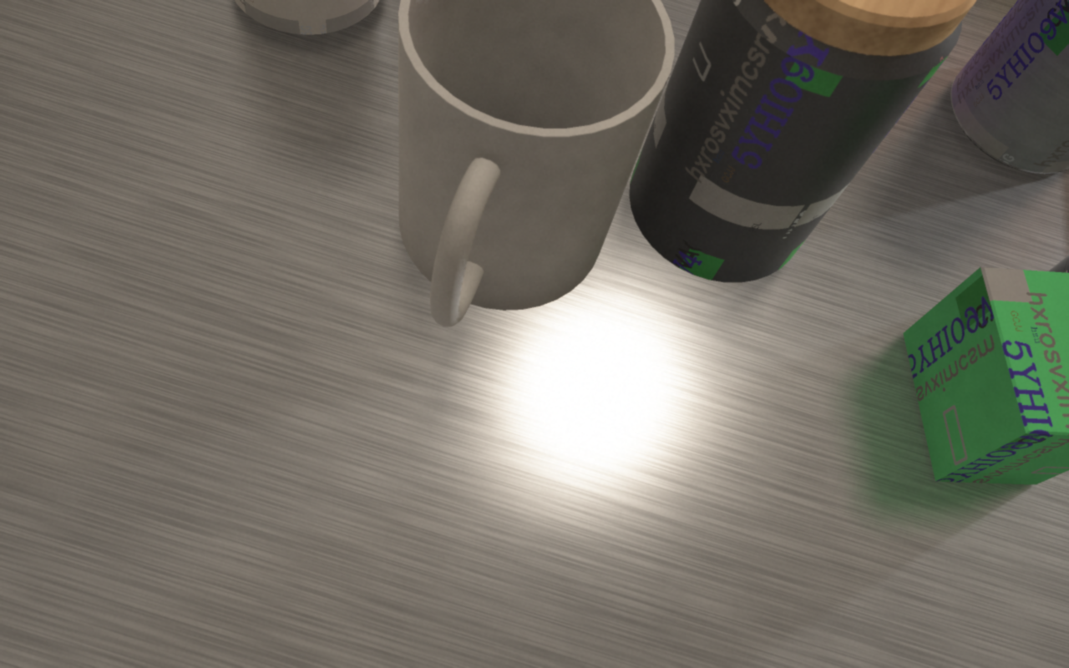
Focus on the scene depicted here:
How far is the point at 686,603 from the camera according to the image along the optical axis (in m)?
0.32

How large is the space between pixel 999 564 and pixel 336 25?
36.4cm

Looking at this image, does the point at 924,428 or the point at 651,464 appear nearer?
the point at 651,464

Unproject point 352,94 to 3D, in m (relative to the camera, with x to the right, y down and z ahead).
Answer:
(-0.083, -0.109, 0.396)

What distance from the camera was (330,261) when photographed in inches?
14.04

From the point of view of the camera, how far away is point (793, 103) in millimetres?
275

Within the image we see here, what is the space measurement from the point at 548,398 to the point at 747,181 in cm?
11.2

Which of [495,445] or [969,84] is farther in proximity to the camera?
[969,84]

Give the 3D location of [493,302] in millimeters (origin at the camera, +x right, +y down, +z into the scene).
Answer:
(-17, -13, 352)

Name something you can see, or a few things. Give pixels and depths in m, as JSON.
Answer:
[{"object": "box", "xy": [995, 377], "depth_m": 0.316}]

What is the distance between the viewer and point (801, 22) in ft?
0.84

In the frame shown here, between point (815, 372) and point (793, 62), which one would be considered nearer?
point (793, 62)

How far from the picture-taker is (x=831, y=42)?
0.26 m

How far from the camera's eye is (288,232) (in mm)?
360

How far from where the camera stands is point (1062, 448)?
12.37 inches

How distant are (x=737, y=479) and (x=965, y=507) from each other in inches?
3.73

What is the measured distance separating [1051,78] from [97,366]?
416 mm

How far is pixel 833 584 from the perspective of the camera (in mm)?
326
